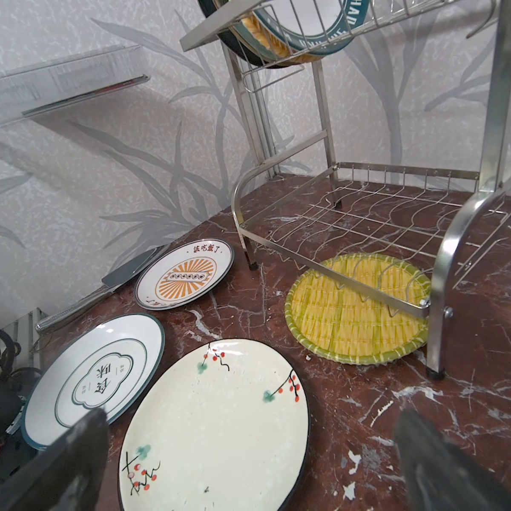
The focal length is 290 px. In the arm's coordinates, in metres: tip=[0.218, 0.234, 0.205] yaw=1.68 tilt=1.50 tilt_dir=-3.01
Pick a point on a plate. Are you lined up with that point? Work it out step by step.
Plate: at (214, 444)
Going straight down, the gripper lands: below the picture
Offset right in the picture ≈ -0.090 m
Offset up in the picture ≈ 0.102 m
Picture right, in the arm's axes = (cos(yaw), sin(yaw)) = (cos(1.68), sin(1.68)) = (-0.109, 0.994)
Picture up, in the arm's axes = (-sin(yaw), cos(yaw)) = (-0.994, -0.109)
Move = offset right × picture right + offset up × picture up = -0.090 × (-0.109, 0.994) + 0.102 × (-0.994, -0.109) = (-0.092, -0.101) m
Goal = tip + move = (0.218, 0.234) + (-0.092, -0.101) = (0.126, 0.133) m
Distance to move = √((-0.092)² + (-0.101)²) = 0.137 m
Lined up (within 0.02 m)? 0.137 ≥ 0.02, so no
